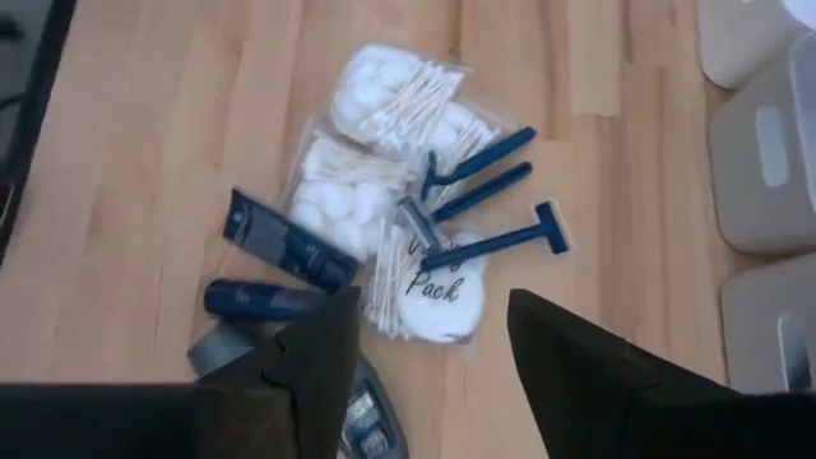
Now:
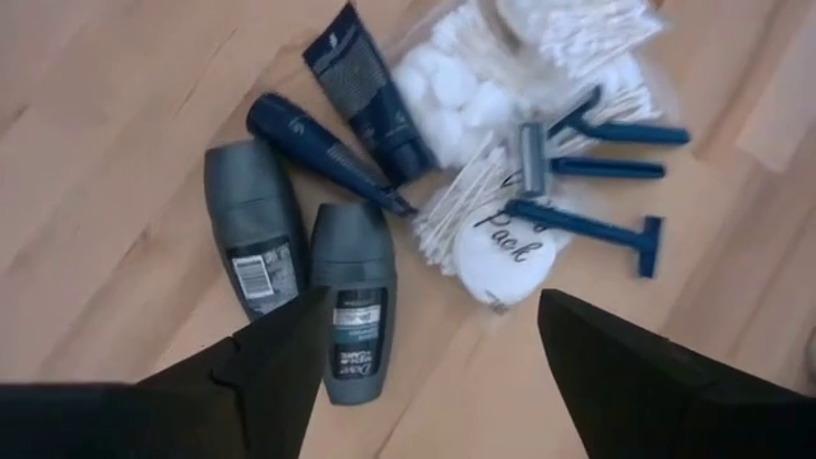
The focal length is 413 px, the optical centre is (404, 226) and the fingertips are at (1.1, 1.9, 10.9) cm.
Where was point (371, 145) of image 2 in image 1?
[304, 276]
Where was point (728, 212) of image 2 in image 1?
[597, 164]
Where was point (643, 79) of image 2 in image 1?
[473, 113]
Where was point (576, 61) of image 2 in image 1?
[412, 136]
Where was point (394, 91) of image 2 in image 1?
[297, 230]
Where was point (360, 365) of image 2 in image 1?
[379, 445]
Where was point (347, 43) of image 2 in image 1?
[248, 214]
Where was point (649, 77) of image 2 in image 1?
[476, 109]
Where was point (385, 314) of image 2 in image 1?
[376, 395]
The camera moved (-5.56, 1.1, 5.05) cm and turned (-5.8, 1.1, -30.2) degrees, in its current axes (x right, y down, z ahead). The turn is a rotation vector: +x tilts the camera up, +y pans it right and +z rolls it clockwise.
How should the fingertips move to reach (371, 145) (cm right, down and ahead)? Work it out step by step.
Same point in image 1: (304, 276)
Lens distortion: small
Corrected for the turn = (304, 276) rotated by (5.8, -1.1, 30.2) degrees = (295, 177)
Disparity in x = 295 − 371 = -76 px
Pixels from centre = 295 − 404 = -109 px
Depth = (focal length × move right − pixels from centre × move ahead) ÷ disparity = (413 × (-5.56) − (-109) × 5.05) ÷ (-76) = (-2296.28 − (-550.45)) ÷ (-76) = -1745.83 ÷ (-76) = 23.0 cm
Right of the camera = (x − centre x) × depth ÷ focal length = (371 − 404) × 23.0 ÷ 413 = -1.8 cm
Down from the camera = (y − centre y) × depth ÷ focal length = (145 − 226) × 23.0 ÷ 413 = -4.5 cm
Offset = (right, down, depth) − fingertips = (-1.8, -4.5, 23.0) − (1.1, 1.9, 10.9) = (-2.9, -6.4, 12.1) cm
Between the fingers? no
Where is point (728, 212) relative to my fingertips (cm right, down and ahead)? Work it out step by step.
Same point in image 1: (597, 164)
Lens distortion: small
Corrected for the turn = (597, 164) rotated by (5.8, -1.1, 30.2) degrees = (605, 228)
Disparity in x = 605 − 728 = -123 px
Pixels from centre = 605 − 404 = 201 px
Depth = (focal length × move right − pixels from centre × move ahead) ÷ disparity = (413 × (-5.56) − 201 × 5.05) ÷ (-123) = (-2296.28 − 1015.05) ÷ (-123) = -3311.33 ÷ (-123) = 26.9 cm
Right of the camera ≈ 21.4 cm
Down from the camera ≈ -0.9 cm
Offset = (right, down, depth) − fingertips = (21.4, -0.9, 26.9) − (1.1, 1.9, 10.9) = (20.3, -2.8, 16.0) cm
Between the fingers? no
